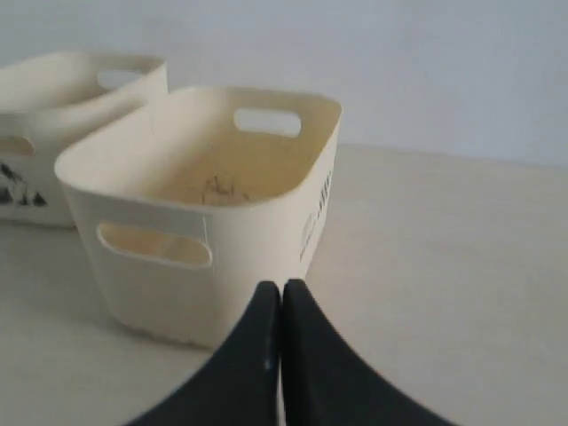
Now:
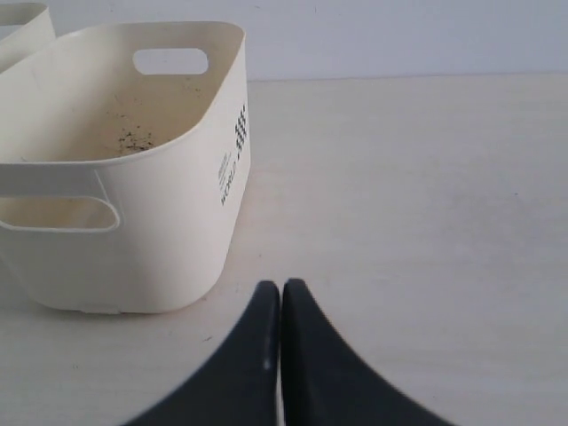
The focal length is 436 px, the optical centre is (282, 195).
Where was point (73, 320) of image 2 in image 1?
[143, 346]
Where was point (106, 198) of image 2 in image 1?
[206, 241]
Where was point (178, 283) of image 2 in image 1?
hidden
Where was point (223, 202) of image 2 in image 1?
[301, 256]
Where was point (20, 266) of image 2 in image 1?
[113, 288]
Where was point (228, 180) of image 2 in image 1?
[308, 237]
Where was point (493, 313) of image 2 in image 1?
out of view
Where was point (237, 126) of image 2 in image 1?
[322, 189]
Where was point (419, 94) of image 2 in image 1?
[499, 181]
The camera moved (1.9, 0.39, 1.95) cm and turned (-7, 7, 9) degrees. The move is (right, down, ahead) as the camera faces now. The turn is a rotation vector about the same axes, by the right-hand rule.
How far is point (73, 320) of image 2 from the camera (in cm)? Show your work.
Same point in image 1: (143, 346)
Lens distortion: small
Without the rotation = (143, 346) rotated by (7, -7, -9) degrees = (110, 318)
Parallax in x = 110 - 73 = 37 px
Pixels from centre = 110 - 282 = -172 px
Depth = (focal length * move right - pixels from centre * move ahead) / parallax = (436 * 1.9 - (-172) * 1.95) / 37 = (828.4 - (-335.4)) / 37 = 1163.8 / 37 = 31.5 cm
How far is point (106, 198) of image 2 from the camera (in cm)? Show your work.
Same point in image 1: (206, 241)
Lens distortion: small
Without the rotation = (206, 241) rotated by (7, -7, -9) degrees = (155, 204)
Parallax in x = 155 - 106 = 49 px
Pixels from centre = 155 - 282 = -127 px
Depth = (focal length * move right - pixels from centre * move ahead) / parallax = (436 * 1.9 - (-127) * 1.95) / 49 = (828.4 - (-247.65)) / 49 = 1076.05 / 49 = 22.0 cm
